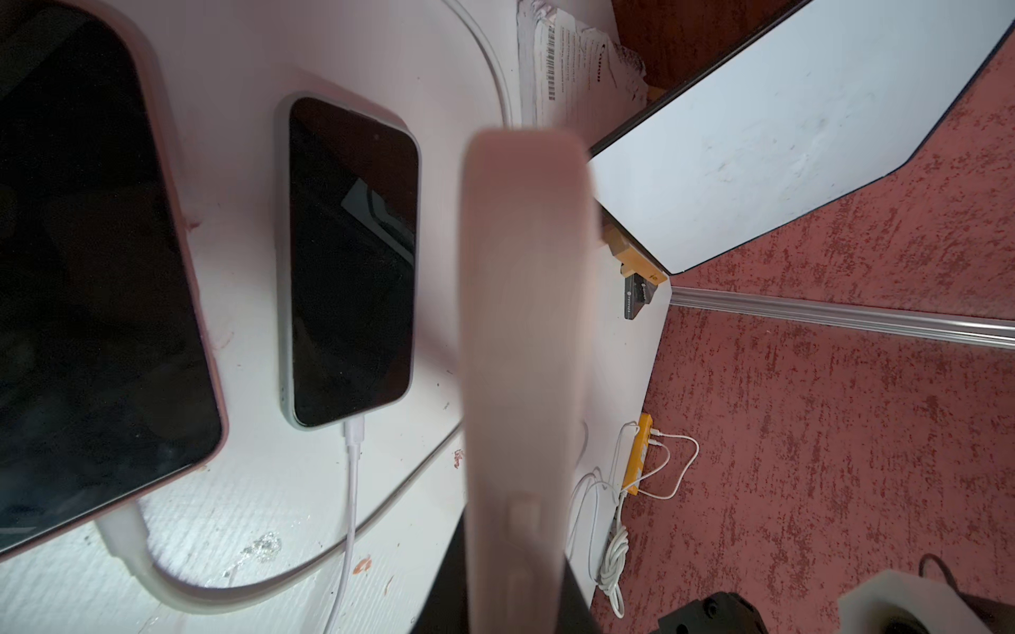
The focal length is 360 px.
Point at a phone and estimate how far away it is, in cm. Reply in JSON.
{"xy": [347, 245], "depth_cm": 18.0}
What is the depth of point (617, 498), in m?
0.711
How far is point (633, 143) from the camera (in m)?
0.255
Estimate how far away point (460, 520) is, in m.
0.082
